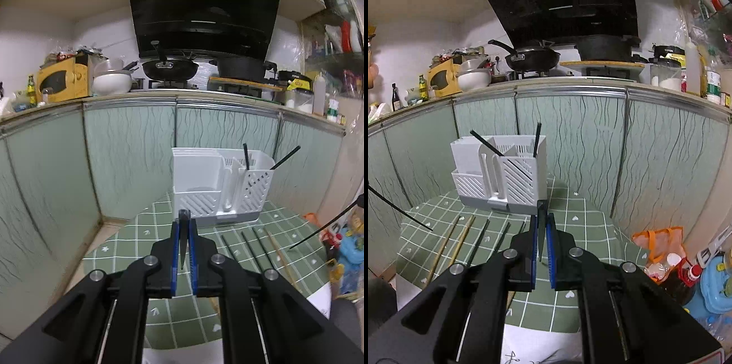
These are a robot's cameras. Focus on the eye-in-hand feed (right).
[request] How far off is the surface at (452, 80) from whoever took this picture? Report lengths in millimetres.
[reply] ~919 millimetres
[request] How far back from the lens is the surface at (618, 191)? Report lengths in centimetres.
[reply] ~66.7 centimetres
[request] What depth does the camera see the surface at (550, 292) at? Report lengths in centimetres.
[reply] ~25.5 centimetres
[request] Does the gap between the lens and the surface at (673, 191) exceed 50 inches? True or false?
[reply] false
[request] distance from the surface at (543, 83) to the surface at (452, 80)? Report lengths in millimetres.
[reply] ~809 millimetres
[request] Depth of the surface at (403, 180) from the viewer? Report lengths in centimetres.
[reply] ~63.5 centimetres
